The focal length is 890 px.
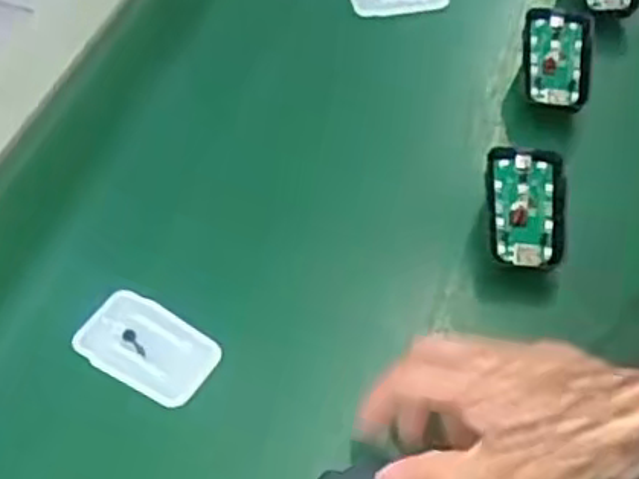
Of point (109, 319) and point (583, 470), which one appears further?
point (109, 319)

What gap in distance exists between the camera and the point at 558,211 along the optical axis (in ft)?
1.628

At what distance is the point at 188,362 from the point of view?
44.8 centimetres

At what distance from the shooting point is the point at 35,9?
0.605 m

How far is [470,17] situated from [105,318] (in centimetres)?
56.5

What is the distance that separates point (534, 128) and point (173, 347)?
26.9 cm

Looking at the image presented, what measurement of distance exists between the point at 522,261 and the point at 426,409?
0.134m

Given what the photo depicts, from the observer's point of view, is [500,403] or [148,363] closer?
[500,403]

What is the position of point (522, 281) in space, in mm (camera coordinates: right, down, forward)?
(109, 23, 482)

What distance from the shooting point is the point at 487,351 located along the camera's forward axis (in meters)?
0.389

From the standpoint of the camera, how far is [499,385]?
364mm

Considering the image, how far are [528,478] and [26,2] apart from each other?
45.6cm

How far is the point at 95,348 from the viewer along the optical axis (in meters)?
0.449

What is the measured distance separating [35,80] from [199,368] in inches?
10.94

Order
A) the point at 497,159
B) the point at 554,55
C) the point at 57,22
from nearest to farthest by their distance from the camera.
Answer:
the point at 497,159 < the point at 554,55 < the point at 57,22

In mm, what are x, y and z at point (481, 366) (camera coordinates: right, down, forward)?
(69, 54, 381)

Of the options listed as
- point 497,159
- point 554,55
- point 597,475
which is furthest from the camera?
point 554,55

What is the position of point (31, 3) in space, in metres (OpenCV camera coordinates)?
(-0.195, -0.159, 0.602)

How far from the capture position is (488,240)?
0.492m

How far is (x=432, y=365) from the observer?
39.7cm

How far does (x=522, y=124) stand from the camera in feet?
1.867

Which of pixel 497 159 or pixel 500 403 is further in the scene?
pixel 497 159

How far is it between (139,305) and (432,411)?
17.1cm
